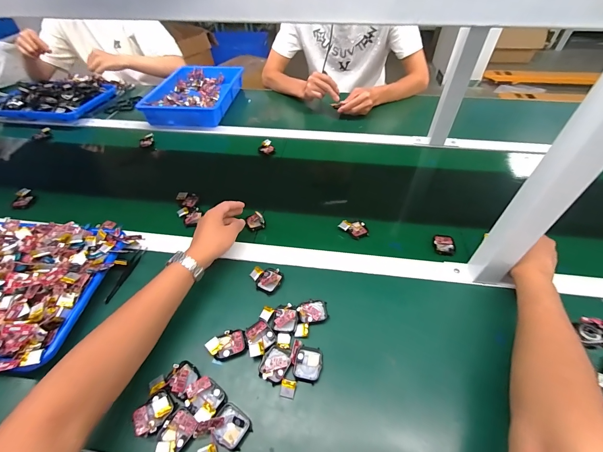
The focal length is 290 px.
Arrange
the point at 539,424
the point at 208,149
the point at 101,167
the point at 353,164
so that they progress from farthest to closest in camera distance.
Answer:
the point at 101,167, the point at 353,164, the point at 208,149, the point at 539,424

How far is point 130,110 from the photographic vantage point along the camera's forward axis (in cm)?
92.8

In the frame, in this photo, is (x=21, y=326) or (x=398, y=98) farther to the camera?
(x=398, y=98)

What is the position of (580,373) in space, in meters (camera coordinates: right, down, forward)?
(0.285, 0.151, 0.292)

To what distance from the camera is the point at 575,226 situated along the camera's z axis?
1134 mm

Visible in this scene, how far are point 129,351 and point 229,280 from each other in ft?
0.578

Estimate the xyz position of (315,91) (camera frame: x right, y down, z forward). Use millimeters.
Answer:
(43, -403, 857)

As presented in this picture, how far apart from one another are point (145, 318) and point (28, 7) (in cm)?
39.0

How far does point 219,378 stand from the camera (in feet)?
1.283

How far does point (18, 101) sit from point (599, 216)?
2.007 m

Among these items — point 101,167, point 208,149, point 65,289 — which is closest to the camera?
point 65,289

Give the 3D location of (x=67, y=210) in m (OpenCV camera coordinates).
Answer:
(-0.546, -0.037, 0.668)

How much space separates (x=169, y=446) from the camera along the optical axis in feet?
1.101

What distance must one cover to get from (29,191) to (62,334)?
426 mm

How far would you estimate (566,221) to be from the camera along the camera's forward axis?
45.32 inches

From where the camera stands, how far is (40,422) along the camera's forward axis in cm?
28.1

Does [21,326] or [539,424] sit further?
[21,326]

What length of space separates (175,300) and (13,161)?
3.785ft

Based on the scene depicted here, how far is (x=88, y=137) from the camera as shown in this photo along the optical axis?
0.915 m

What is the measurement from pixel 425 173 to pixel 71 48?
134.5 centimetres

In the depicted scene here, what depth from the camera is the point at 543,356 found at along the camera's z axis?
0.318m

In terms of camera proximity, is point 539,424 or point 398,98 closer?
point 539,424

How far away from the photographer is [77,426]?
30.4 centimetres
